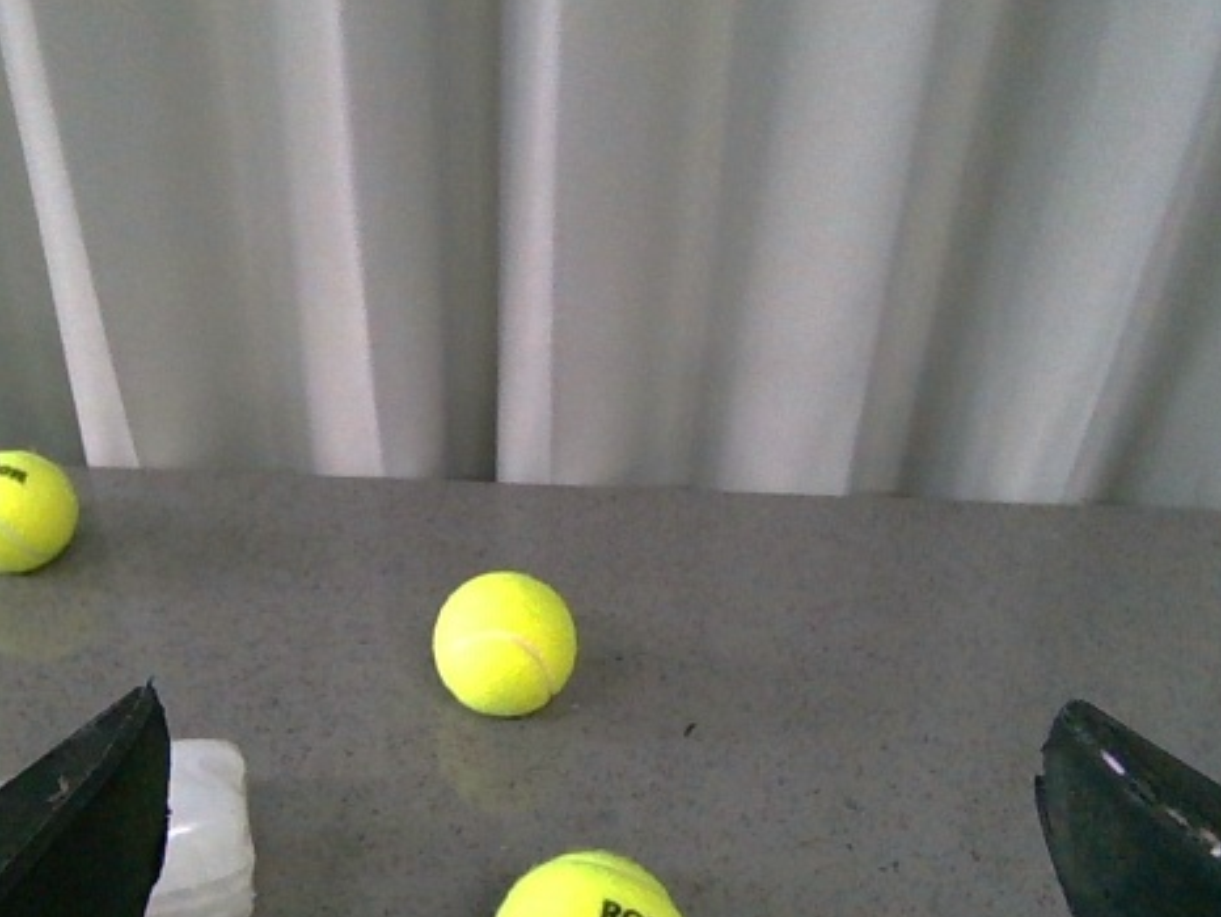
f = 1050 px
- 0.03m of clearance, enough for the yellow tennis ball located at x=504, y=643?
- No.
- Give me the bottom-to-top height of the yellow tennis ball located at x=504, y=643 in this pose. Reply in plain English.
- Its top is 0.062m up.
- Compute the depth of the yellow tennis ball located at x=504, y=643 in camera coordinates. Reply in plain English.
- 0.473m, roughly.
